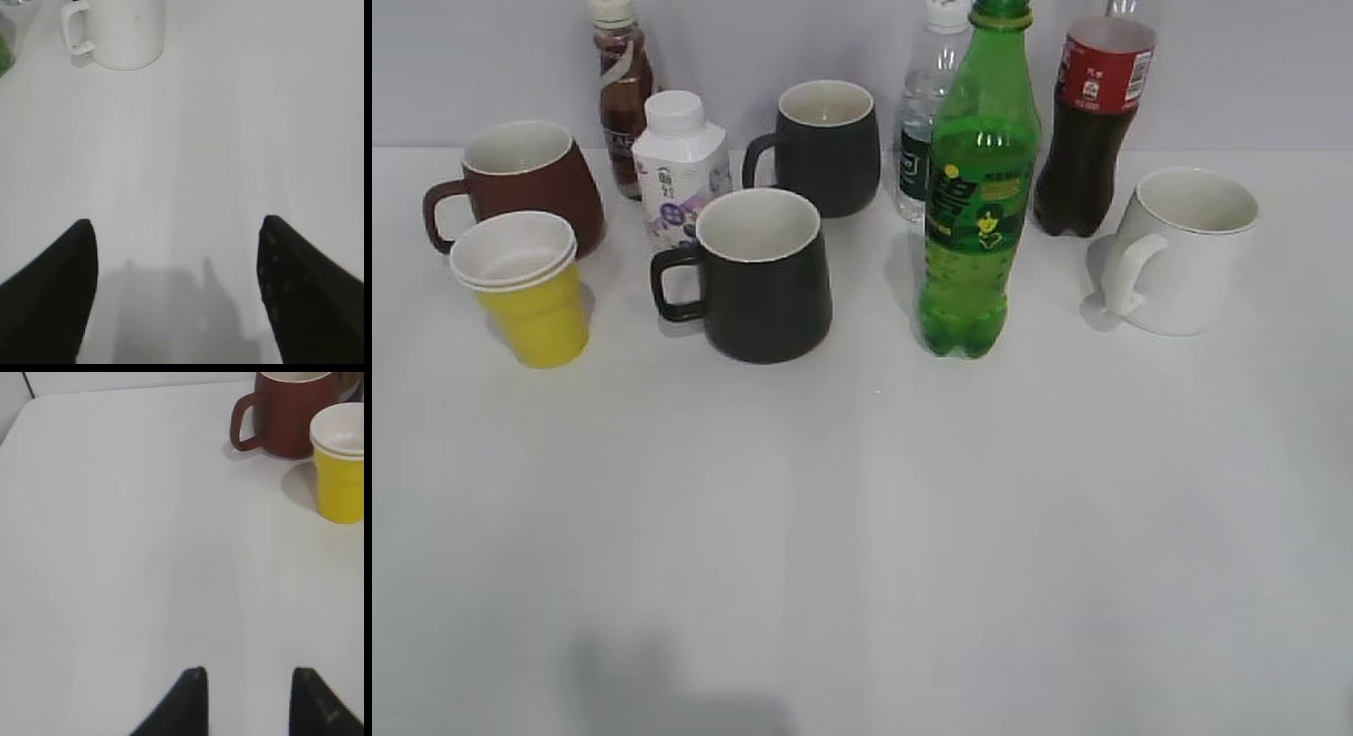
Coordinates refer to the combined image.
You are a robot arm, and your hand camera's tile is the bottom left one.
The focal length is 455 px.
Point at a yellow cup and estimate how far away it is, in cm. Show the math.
Pixel: (353, 462)
Edge pixels: (355, 403), (355, 521)
Size in the image = 521 - 403 = 118 px
Physical size ~ 10.1 cm
Depth = focal length * physical size / size in the image = 455 * 10.1 / 118 = 38.9 cm
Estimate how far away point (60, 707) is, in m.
0.309
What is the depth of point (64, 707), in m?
0.309
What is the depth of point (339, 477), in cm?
37.8
